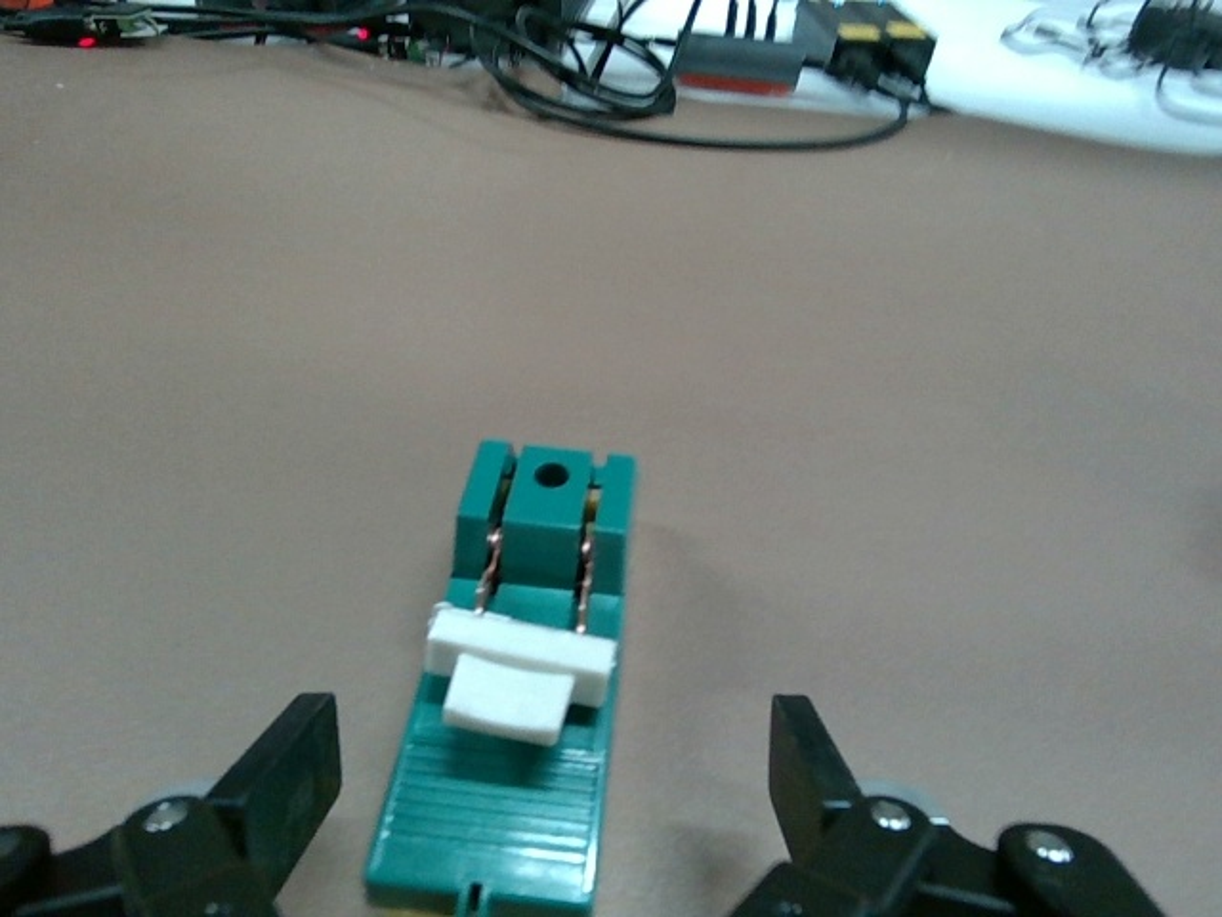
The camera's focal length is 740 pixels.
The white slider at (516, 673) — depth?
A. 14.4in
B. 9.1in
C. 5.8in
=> C
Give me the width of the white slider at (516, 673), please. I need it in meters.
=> 0.023m
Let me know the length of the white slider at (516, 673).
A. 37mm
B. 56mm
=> A
